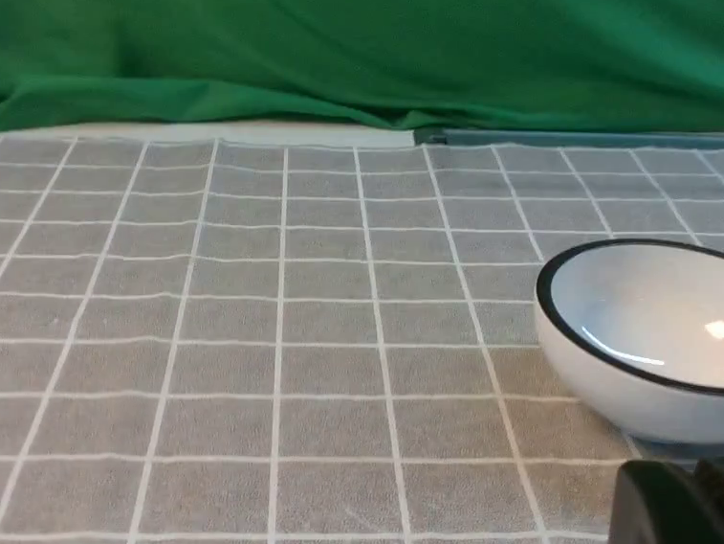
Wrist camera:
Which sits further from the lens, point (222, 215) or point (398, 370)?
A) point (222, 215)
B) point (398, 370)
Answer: A) point (222, 215)
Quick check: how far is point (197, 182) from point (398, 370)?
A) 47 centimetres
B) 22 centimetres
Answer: B) 22 centimetres
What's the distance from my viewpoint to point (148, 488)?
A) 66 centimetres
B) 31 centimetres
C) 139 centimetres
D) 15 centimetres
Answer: B) 31 centimetres
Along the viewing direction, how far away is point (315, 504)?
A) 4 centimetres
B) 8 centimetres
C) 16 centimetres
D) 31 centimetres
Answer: D) 31 centimetres
